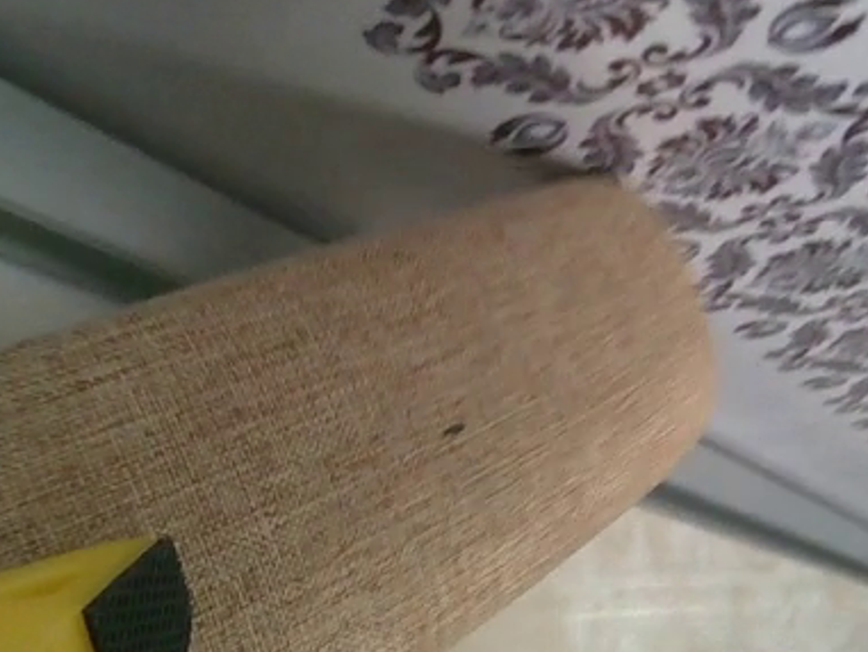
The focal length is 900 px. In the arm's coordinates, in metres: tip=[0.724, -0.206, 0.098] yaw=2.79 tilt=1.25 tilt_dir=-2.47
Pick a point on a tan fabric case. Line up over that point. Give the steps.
Tan fabric case: at (338, 418)
Spot straight below the gripper: (298, 612)
Offset right in the image ~ 0.001 m
Offset up in the image ~ 0.025 m
Image right, in the arm's axes = (cos(yaw), sin(yaw)) = (cos(2.79), sin(2.79)) = (-0.939, 0.344)
Image up, in the arm's axes = (-sin(yaw), cos(yaw)) = (-0.344, -0.939)
Move = offset right * image right + offset up * image up = 0.001 * (-0.939, 0.344) + 0.025 * (-0.344, -0.939) = (-0.010, -0.023) m
Target = tip + move = (0.724, -0.206) + (-0.010, -0.023) = (0.714, -0.229) m
Distance to move = sqrt((-0.010)**2 + (-0.023)**2) = 0.025 m
Lined up before moving (within 0.02 m)? 0.025 >= 0.02, so no
